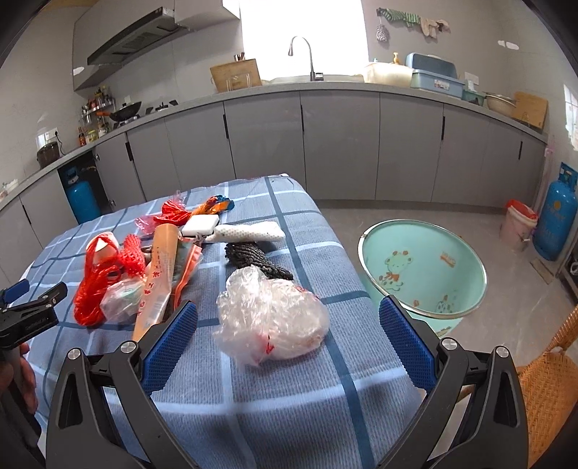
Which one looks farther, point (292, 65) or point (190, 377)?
point (292, 65)

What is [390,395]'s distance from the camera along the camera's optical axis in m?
0.146

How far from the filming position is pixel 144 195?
1482 mm

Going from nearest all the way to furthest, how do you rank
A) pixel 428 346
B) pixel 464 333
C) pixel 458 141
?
pixel 428 346, pixel 464 333, pixel 458 141

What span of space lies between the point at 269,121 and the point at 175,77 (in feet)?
3.905

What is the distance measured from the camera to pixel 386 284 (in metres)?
0.441

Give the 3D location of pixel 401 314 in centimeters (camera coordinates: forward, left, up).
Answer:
(9.0, -5.4, -3.7)

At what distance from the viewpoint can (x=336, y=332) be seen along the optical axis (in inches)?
8.18

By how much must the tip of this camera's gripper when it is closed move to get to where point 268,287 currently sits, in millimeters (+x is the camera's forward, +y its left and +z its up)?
(54, 16, -6)

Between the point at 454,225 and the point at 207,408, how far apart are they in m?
1.531

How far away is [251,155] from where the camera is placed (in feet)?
4.041

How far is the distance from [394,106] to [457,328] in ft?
3.617

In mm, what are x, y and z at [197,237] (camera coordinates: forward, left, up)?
(343, 143, -1)

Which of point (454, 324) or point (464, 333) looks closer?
point (454, 324)

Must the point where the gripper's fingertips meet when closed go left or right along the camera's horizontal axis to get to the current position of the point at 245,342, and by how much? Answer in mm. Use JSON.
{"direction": "left", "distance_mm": 32}

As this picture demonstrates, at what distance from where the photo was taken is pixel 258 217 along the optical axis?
41.7 centimetres

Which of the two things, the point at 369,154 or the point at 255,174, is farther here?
the point at 255,174

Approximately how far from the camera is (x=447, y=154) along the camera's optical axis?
3.370 feet

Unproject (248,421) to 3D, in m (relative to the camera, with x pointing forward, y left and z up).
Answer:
(0.139, 0.032, -0.157)

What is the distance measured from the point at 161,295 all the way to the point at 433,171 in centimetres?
145.0

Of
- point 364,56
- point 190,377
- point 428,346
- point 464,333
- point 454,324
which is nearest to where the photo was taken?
point 428,346

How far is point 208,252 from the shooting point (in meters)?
0.343

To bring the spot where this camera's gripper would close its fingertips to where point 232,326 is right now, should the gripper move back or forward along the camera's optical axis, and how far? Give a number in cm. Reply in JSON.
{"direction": "forward", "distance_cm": 3.0}

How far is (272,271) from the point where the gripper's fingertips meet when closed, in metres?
0.115

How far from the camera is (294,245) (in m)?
0.337

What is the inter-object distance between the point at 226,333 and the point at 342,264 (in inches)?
7.34

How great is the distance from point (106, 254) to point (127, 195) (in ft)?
5.547
